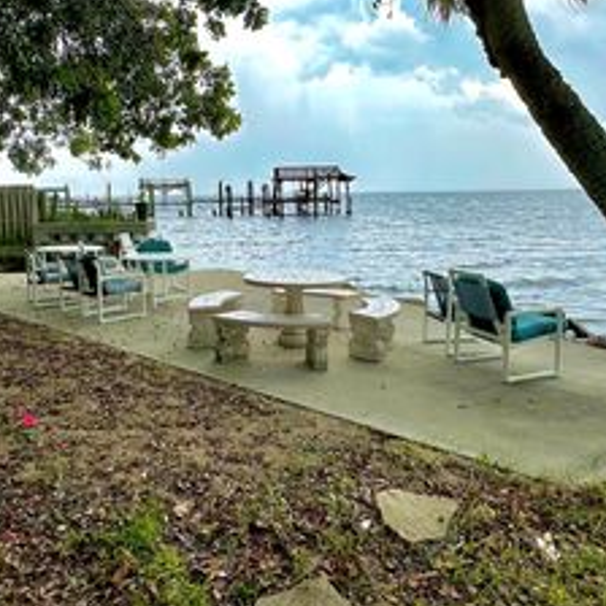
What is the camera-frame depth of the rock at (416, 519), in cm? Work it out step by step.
Edge pixels: (373, 494), (458, 509)
Actual size across the line of sight ≈ 37.9 cm
Size in pixels = √((458 − 373)² + (509 − 494)²) = 86 px
Focal length ≈ 610 px
Distance = focal length × actual size ÷ size in pixels = 610 × 37.9 ÷ 86 = 268.8 cm
